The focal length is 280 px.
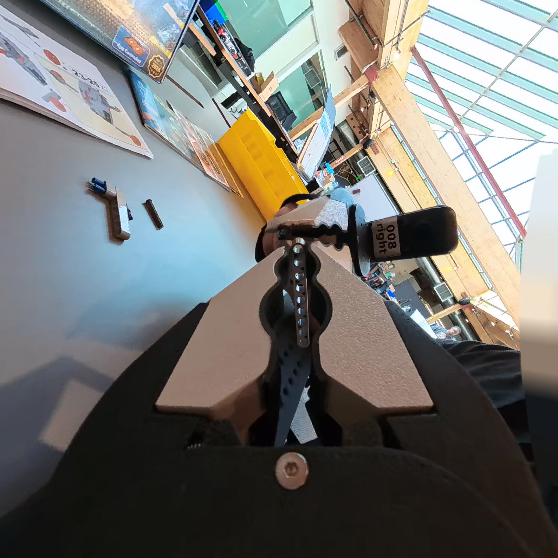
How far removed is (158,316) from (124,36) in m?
0.369

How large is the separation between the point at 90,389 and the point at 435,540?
169 mm

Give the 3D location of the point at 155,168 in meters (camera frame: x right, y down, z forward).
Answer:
(-0.145, -0.132, 0.345)

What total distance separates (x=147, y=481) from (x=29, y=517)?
0.317ft

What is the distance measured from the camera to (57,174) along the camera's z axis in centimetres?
21.7

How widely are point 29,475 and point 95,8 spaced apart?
0.432m

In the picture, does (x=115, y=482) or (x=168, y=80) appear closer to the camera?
(x=115, y=482)

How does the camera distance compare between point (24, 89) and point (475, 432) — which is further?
point (24, 89)

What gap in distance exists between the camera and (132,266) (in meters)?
0.230

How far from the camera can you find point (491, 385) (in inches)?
11.67

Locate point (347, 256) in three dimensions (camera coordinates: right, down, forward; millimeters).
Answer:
(60, -20, 237)

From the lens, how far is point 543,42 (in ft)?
13.834

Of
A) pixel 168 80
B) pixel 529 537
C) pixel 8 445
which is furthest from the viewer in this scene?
pixel 168 80

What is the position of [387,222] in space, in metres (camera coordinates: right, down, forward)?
(0.112, -0.058, 0.279)

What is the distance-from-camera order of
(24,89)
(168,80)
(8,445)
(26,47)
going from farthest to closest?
(168,80)
(26,47)
(24,89)
(8,445)

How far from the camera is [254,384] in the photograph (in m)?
0.071

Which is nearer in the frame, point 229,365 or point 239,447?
point 239,447

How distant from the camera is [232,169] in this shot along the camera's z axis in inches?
25.38

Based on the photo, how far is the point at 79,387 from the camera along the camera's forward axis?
0.506 feet

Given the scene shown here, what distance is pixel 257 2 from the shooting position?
15.296 ft

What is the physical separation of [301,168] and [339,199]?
4.277 feet

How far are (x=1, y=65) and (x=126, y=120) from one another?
5.34 inches

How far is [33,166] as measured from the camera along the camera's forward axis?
20.3cm
